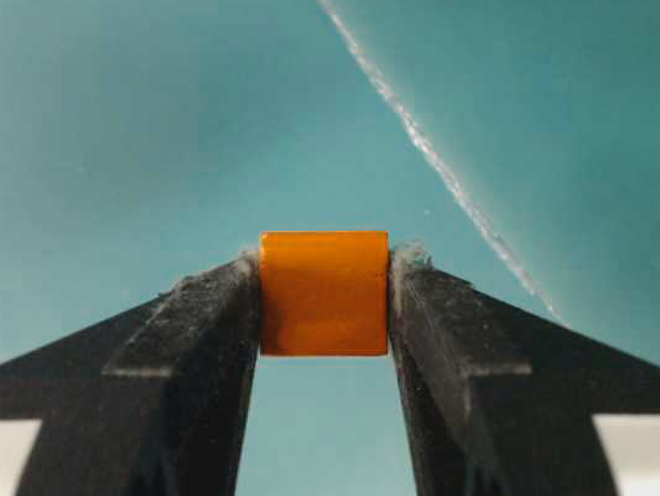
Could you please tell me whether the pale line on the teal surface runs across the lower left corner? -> Actually, the pale line runs diagonally through the upper right part of the picture.
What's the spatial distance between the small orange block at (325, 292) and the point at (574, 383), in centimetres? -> 6.1 centimeters
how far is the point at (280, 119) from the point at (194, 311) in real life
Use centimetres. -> 21.2 centimeters
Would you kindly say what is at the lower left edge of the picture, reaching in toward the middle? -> A dark gripper finger
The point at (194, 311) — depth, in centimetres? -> 11.6 centimeters
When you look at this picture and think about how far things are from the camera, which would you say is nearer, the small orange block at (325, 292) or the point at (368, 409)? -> The small orange block at (325, 292)
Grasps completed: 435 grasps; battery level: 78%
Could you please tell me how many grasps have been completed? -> So far, 435 grasps have been completed.
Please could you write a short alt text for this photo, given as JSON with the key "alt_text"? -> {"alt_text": "An orange block between two dark gripper fingers above a teal surface with a pale diagonal line"}
